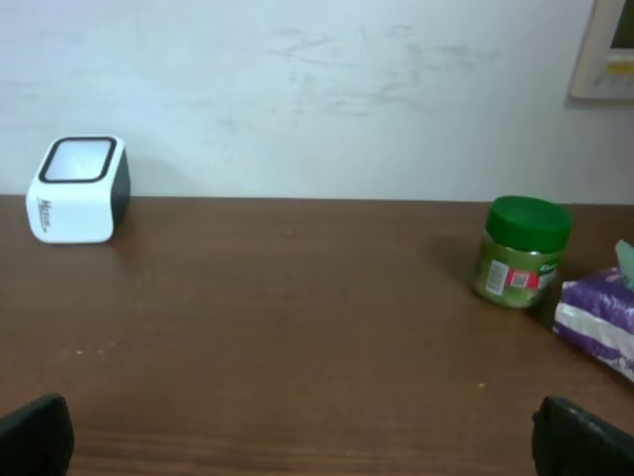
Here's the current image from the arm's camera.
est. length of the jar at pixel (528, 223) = 9.9cm
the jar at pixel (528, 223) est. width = 6.3cm
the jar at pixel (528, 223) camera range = 37.4cm
